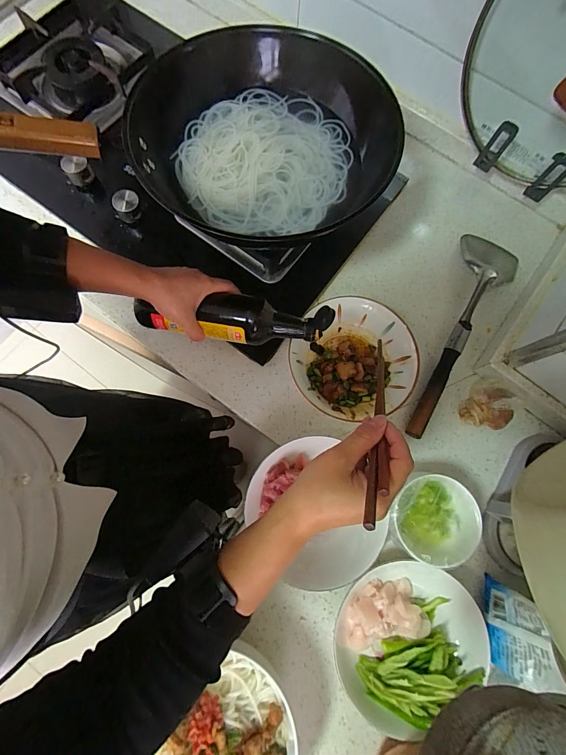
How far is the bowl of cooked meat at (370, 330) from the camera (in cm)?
47.6
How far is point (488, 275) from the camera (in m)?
0.479
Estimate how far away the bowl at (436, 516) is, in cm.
42.7
